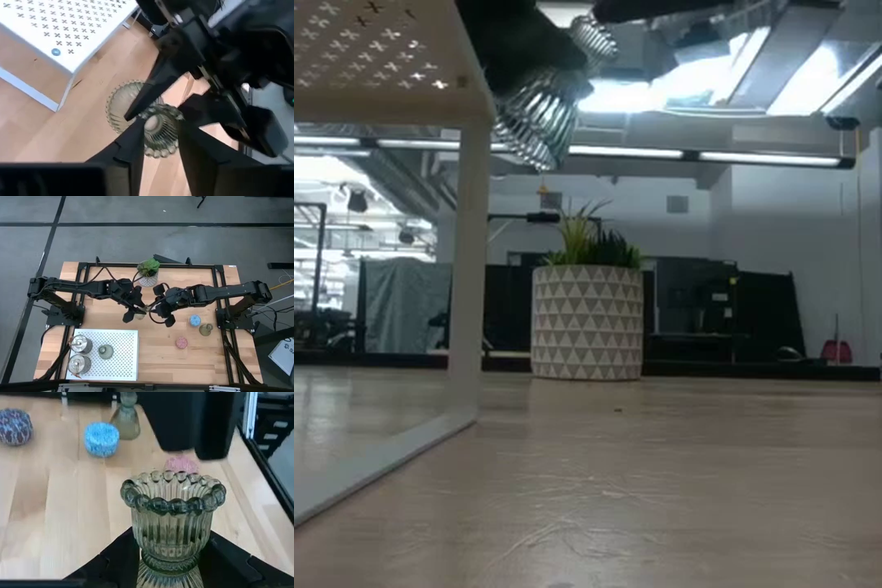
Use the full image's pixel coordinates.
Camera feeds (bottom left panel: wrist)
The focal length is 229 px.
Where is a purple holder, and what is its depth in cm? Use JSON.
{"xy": [11, 425], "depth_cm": 38.0}
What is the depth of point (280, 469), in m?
1.913
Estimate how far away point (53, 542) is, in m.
0.319
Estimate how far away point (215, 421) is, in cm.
8.3
